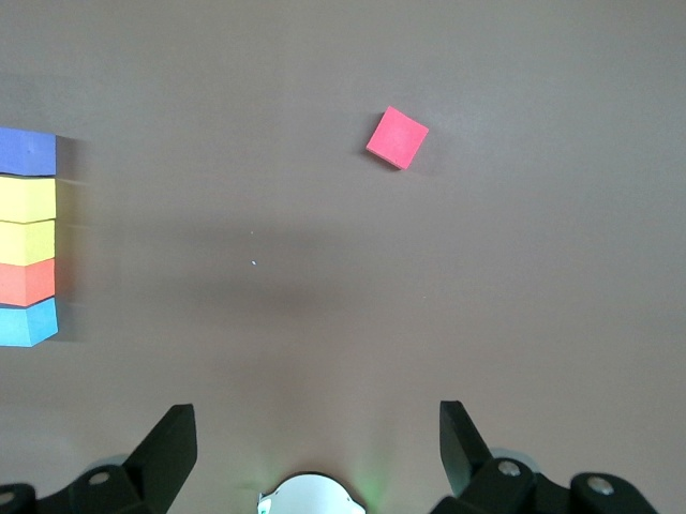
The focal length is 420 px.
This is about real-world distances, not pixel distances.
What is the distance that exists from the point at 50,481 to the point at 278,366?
0.483 metres

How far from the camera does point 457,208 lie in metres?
0.613

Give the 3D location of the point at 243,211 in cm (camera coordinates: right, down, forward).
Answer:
(-15.3, -7.1, 62.4)

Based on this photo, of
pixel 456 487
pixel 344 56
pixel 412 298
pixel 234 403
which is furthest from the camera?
pixel 234 403

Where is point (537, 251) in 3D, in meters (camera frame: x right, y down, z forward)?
(0.289, -0.011, 0.623)

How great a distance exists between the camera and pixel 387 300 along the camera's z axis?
647 millimetres

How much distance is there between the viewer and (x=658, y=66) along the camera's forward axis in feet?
1.842

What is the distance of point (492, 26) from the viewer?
1.827ft

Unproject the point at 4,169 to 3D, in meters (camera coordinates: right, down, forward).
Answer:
(-0.464, -0.121, 0.559)

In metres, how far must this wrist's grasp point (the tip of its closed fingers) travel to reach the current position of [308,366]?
0.528

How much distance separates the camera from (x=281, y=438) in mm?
707

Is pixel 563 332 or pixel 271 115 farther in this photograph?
pixel 563 332

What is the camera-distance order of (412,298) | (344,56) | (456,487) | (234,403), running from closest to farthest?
(456,487), (344,56), (412,298), (234,403)

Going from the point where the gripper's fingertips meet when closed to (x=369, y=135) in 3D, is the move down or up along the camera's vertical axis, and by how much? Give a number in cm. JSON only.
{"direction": "up", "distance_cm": 23.7}

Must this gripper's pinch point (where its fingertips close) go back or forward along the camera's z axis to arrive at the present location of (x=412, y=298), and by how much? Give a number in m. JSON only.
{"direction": "forward", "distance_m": 0.481}

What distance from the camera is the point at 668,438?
684 mm

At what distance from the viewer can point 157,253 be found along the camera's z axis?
2.107 feet

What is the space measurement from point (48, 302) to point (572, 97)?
84.1 centimetres

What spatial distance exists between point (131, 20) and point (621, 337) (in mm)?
866

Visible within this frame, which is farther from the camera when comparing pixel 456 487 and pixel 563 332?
pixel 563 332

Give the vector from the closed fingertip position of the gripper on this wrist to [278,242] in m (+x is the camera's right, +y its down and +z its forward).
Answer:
(-0.092, -0.084, 0.469)

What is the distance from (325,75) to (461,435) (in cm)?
55.3

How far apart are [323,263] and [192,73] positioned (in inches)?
13.03

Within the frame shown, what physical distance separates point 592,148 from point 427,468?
0.575 meters

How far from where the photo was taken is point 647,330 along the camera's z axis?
644 mm

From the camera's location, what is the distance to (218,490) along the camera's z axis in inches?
28.95
